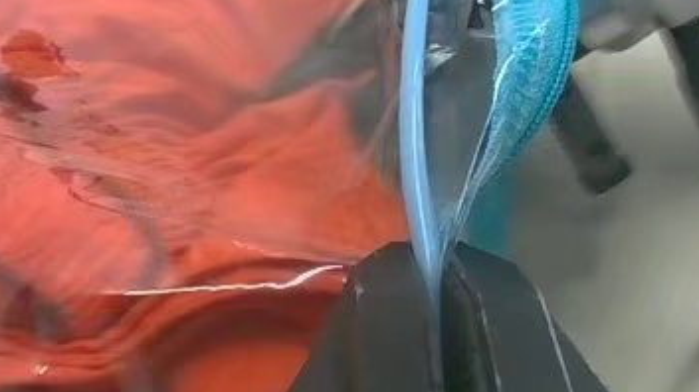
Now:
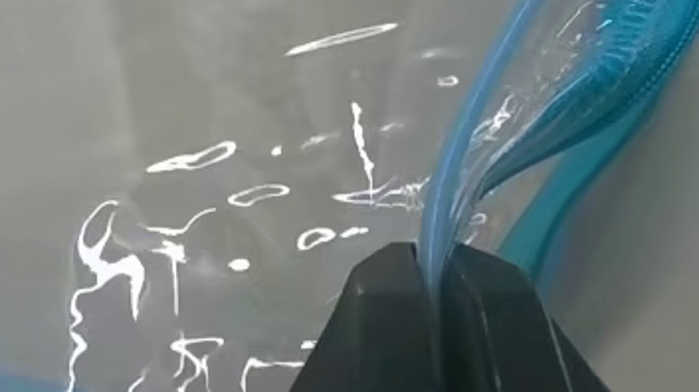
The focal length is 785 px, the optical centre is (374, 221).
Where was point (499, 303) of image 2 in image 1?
on the gripper
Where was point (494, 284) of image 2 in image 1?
on the gripper
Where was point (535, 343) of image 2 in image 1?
on the gripper
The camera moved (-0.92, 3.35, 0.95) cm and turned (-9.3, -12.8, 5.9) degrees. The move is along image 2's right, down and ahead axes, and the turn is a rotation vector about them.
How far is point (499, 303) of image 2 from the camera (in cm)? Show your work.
Match in image 1: it moves with the camera, so can't triangulate
Depth by eye ≈ 7.3 cm
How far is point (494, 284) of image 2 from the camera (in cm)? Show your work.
Match in image 1: it moves with the camera, so can't triangulate
Depth by eye ≈ 7.6 cm
